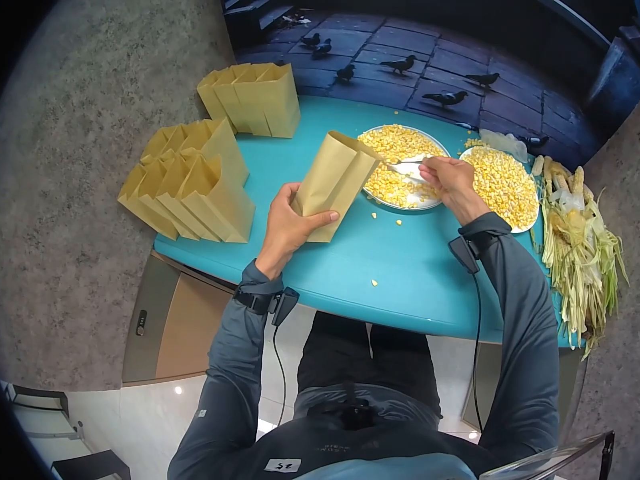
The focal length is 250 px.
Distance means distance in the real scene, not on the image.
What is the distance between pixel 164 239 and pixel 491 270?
703mm

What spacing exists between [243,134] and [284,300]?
47.6cm

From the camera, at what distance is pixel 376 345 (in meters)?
0.650

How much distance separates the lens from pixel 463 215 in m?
0.366

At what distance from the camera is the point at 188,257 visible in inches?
20.86

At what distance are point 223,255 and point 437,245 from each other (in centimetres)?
45.5

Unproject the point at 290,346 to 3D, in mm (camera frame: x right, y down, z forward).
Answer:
(-150, 498, 1073)

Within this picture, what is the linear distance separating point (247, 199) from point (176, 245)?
224 millimetres

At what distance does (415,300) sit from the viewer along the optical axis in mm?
421

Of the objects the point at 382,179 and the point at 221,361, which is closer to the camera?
the point at 221,361

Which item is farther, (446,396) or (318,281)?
(446,396)

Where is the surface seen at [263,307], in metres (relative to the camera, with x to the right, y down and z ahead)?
(-0.095, 0.110, 0.387)

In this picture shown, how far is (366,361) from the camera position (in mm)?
542

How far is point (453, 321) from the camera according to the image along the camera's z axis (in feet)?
1.310

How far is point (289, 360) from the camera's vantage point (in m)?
1.077

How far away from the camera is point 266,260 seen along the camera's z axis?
1.230ft

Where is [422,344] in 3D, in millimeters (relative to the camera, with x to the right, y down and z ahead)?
(281, 296, 603)

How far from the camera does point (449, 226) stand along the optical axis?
476mm

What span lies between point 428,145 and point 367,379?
22.97 inches

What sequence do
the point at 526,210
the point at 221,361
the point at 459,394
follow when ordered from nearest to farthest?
the point at 221,361, the point at 526,210, the point at 459,394

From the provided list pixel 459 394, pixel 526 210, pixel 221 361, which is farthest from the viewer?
pixel 459 394

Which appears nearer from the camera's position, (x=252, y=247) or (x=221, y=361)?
(x=221, y=361)

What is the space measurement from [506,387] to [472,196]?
0.310 m
